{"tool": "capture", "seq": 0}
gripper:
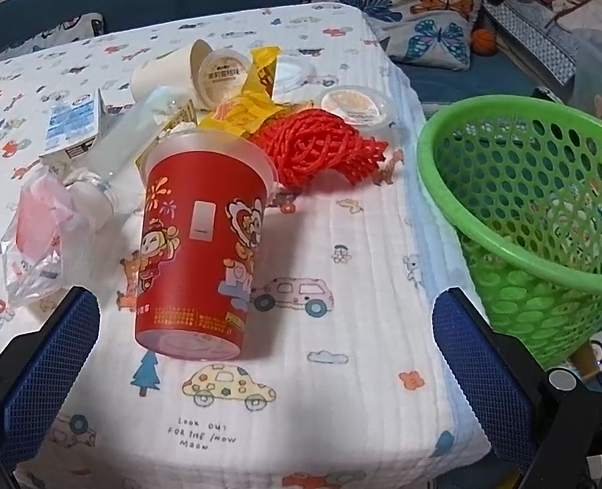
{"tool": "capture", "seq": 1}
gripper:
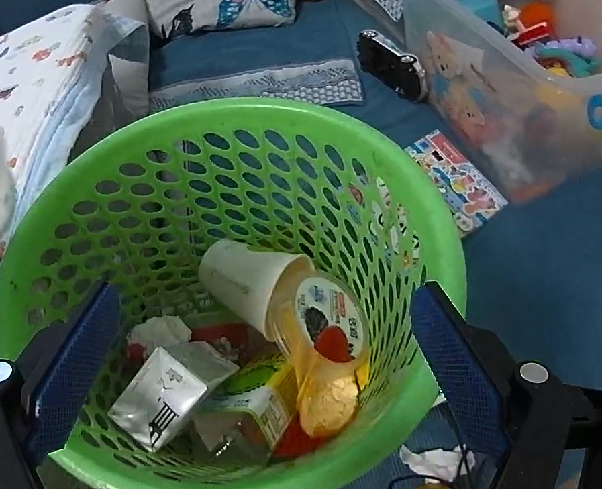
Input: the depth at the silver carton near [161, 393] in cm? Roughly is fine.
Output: 24 cm
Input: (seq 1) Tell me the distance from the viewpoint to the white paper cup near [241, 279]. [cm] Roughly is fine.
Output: 33 cm
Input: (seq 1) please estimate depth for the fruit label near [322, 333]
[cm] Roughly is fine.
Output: 31 cm
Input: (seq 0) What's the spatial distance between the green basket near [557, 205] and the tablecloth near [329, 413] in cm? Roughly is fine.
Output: 39 cm
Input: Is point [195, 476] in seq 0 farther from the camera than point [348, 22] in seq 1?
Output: no
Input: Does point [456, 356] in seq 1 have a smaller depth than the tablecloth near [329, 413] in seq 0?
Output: yes
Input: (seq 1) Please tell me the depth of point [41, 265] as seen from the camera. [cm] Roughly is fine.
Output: 23 cm
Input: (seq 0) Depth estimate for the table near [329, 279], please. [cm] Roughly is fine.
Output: 26 cm
